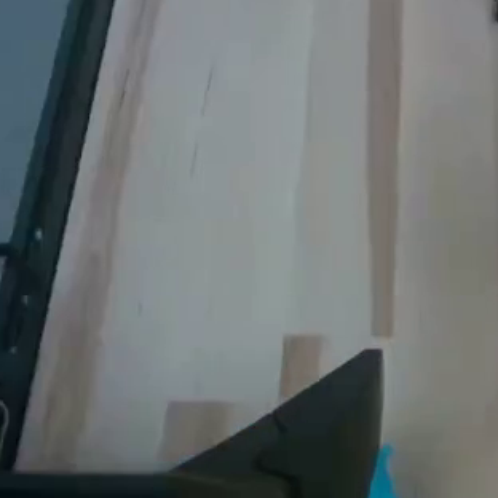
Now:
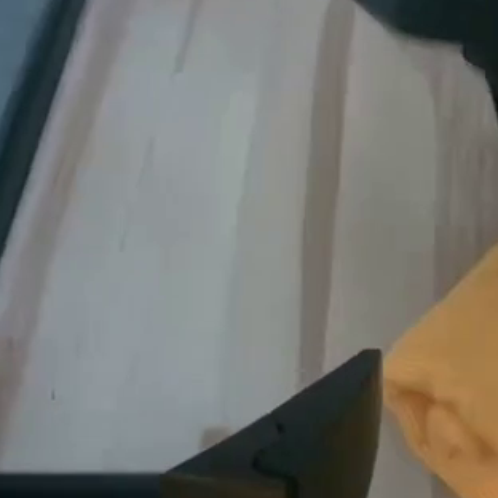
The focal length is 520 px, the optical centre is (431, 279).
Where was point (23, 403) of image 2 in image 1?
[96, 351]
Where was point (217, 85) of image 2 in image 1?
[256, 43]
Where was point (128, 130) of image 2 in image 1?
[172, 89]
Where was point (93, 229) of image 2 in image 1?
[147, 187]
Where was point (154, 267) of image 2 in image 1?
[209, 222]
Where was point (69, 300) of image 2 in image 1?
[130, 255]
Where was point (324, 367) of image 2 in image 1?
[379, 313]
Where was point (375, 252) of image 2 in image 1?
[421, 204]
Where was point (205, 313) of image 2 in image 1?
[261, 265]
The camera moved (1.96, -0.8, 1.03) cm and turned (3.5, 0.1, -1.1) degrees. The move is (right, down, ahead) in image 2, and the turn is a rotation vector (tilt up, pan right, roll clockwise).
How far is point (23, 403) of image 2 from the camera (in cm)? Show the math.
In image 1: (96, 351)
Lens distortion: too large to triangulate
Depth by eye ≈ 19.8 cm
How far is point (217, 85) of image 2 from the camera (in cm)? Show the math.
In image 1: (256, 43)
Lens distortion: small
Corrected for the turn = (256, 43) rotated by (-3.5, -0.1, 1.1) degrees = (264, 77)
Disparity in x = 264 − 217 = 47 px
Pixels from centre = 264 − 431 = -167 px
Depth = (focal length × move right − pixels from centre × move ahead) ÷ disparity = (520 × 1.96 − (-167) × 1.03) ÷ 47 = (1019.2 − (-172.01)) ÷ 47 = 1191.21 ÷ 47 = 25.3 cm
